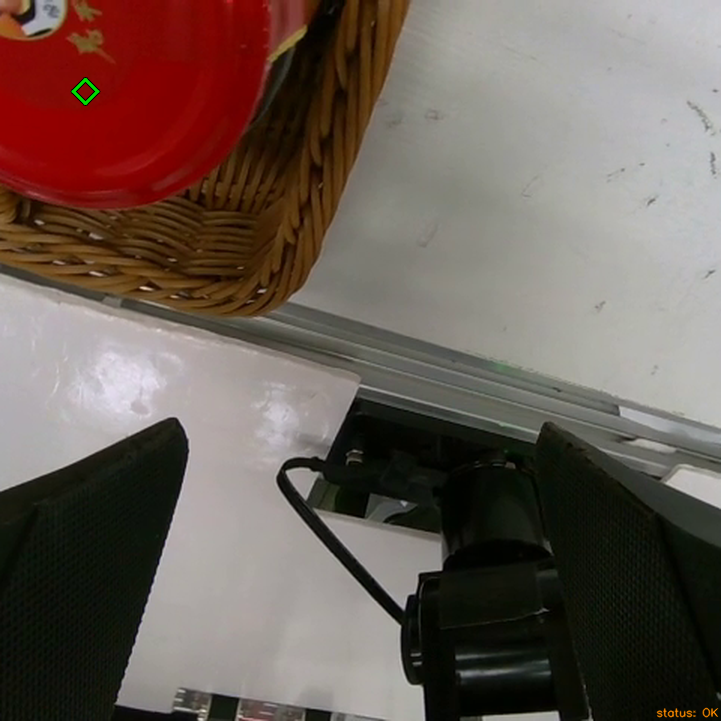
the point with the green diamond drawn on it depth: 3 inches
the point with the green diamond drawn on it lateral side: Left
